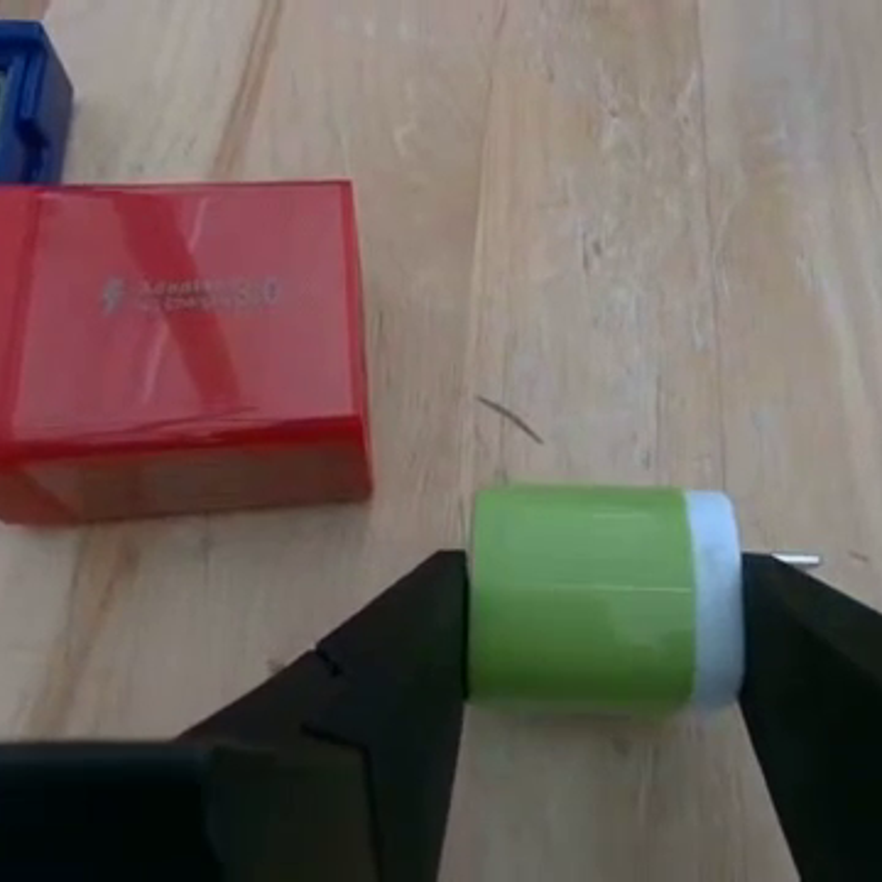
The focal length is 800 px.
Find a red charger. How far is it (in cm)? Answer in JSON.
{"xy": [153, 368], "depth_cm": 10.5}
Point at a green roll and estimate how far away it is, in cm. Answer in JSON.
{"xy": [603, 625], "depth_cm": 9.9}
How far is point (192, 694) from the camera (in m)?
0.113
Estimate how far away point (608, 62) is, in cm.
17.4
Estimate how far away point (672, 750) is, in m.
0.118
